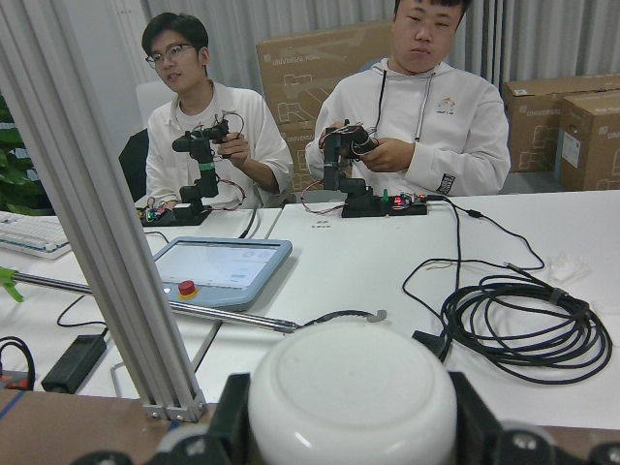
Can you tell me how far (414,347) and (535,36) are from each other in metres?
3.268

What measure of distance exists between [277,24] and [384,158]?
7.393 ft

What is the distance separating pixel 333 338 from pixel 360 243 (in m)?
0.818

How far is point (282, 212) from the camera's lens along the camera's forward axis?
113.5 centimetres

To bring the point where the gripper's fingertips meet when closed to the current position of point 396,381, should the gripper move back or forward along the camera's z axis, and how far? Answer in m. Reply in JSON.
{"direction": "back", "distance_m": 0.036}

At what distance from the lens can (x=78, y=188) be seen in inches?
14.70

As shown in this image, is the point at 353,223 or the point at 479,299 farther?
the point at 353,223

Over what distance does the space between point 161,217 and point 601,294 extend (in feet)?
3.203

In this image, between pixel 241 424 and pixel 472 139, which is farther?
pixel 472 139

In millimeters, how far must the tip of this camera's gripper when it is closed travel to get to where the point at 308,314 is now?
617

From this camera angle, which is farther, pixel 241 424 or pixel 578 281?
pixel 578 281

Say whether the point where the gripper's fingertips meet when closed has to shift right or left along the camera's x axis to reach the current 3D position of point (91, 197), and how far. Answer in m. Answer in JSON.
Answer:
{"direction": "left", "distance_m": 0.196}

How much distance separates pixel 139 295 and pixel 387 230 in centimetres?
65.3

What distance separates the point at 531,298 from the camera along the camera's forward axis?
2.373 ft

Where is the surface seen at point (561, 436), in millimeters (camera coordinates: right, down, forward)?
(243, 199, 438)

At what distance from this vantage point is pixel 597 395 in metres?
0.558

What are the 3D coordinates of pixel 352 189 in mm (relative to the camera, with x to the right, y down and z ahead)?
(94, -101, 1054)

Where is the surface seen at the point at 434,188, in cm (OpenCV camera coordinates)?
(32.9, -11.8, 121.0)

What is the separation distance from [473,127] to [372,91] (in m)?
0.305

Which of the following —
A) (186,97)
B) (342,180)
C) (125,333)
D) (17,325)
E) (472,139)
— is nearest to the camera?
(125,333)

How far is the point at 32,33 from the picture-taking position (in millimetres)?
319

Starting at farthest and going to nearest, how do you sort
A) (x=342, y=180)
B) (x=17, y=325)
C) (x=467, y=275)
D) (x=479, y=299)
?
(x=342, y=180), (x=17, y=325), (x=467, y=275), (x=479, y=299)

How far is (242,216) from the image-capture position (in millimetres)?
1137

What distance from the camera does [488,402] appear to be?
57.4cm

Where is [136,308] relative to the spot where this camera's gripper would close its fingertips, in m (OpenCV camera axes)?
(-0.181, 0.016, 0.274)

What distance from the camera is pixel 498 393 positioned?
0.582 meters

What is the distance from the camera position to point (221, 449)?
11.0 centimetres
